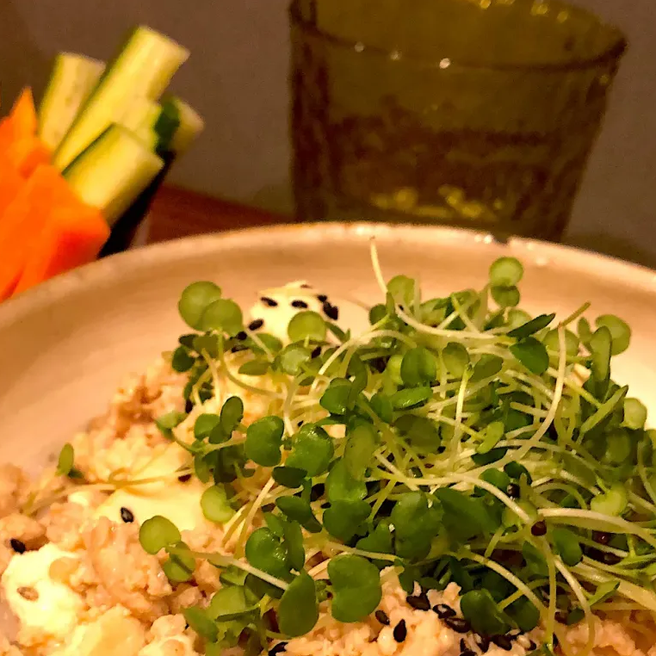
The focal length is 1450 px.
What's the distance from my viewpoint to the green glass tumbler @ x=445, y=103, in cm? Format: JSON
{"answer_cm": 33.8}

check: width of the cucumber stick @ x=122, y=88 < 2.6 centimetres? Format: JSON
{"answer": true}

teleop here, will the orange carrot stick @ x=65, y=244 fit between the pads at 3 centimetres open? Format: JSON
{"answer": true}

